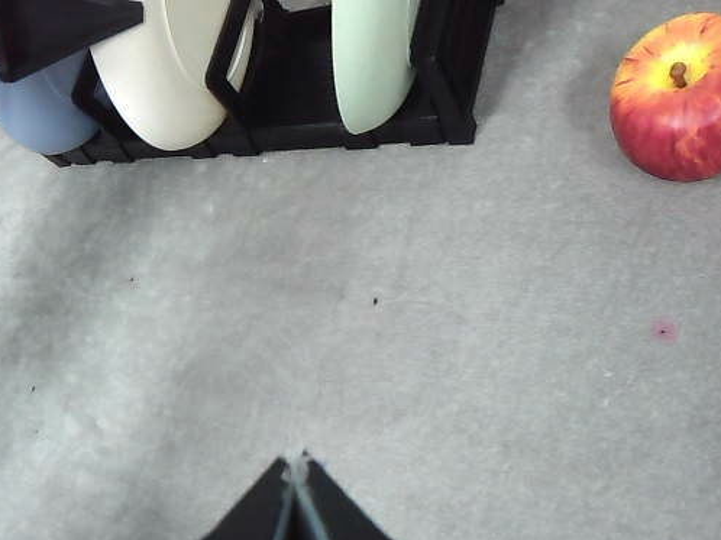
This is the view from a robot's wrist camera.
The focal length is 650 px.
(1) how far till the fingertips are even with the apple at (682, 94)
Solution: 21.4 centimeters
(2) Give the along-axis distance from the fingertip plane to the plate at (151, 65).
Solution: 32.4 centimeters
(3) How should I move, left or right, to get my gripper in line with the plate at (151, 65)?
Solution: Left
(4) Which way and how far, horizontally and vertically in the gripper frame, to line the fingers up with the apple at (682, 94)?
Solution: Right 17.2 centimeters, up 7.1 centimeters
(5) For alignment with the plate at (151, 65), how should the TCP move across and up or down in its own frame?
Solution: Left 9.1 centimeters, up 8.6 centimeters
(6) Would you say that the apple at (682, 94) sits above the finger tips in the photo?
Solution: Yes
